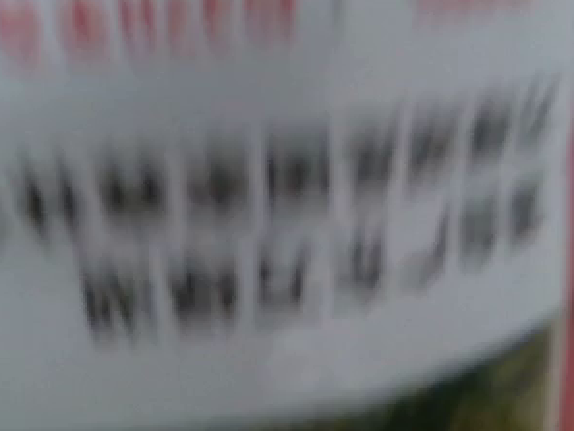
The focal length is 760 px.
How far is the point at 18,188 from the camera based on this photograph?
0.04 meters

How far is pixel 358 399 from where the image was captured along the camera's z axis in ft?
0.16

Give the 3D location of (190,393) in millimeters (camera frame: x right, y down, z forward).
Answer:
(-6, 11, 46)

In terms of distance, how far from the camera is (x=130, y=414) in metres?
0.04

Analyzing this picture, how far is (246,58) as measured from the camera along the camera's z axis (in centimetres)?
4.6

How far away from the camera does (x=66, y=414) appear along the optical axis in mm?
45

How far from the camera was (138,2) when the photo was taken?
0.142 ft

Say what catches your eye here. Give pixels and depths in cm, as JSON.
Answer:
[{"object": "red-edged bottle", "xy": [171, 147], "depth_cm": 4.5}]

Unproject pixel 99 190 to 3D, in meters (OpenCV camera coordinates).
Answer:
(-0.011, -0.001, 0.044)

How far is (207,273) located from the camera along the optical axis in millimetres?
46

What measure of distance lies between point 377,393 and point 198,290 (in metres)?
0.01

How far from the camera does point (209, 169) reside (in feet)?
0.15

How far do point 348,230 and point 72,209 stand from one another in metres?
0.02
